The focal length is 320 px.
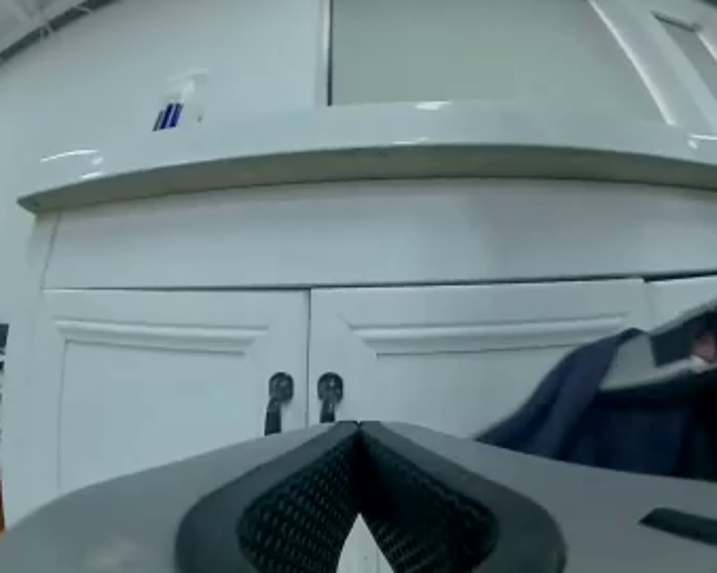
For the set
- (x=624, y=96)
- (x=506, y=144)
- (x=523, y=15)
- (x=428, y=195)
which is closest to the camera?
(x=506, y=144)

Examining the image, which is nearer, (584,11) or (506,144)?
(506,144)

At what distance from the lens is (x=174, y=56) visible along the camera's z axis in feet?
3.514

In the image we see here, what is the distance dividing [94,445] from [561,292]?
1.359ft

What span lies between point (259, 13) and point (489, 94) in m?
1.059

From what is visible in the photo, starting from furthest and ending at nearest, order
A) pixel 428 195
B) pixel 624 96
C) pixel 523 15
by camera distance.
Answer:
pixel 523 15
pixel 624 96
pixel 428 195

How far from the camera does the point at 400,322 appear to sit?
0.233 metres

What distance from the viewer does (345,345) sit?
230mm

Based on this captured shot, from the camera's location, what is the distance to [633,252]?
9.29 inches

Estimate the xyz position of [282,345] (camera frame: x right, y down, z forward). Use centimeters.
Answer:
(-5.7, 4.5, 23.3)

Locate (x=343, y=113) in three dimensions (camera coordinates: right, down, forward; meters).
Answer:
(-0.012, -0.139, 0.236)

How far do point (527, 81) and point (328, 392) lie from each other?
4.810 feet

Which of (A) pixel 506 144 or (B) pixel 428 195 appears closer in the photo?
(A) pixel 506 144

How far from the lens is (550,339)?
8.83 inches

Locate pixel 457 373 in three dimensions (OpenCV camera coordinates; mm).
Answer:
(72, 64, 225)

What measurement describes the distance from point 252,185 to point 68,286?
0.704 feet

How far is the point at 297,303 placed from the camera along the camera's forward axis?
240 millimetres

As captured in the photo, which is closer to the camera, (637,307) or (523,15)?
(637,307)

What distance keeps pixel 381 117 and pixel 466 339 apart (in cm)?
18.3

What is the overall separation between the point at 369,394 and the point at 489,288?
0.120 meters

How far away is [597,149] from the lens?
0.219 meters

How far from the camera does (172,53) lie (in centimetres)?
107.7

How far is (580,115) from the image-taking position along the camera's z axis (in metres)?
0.227
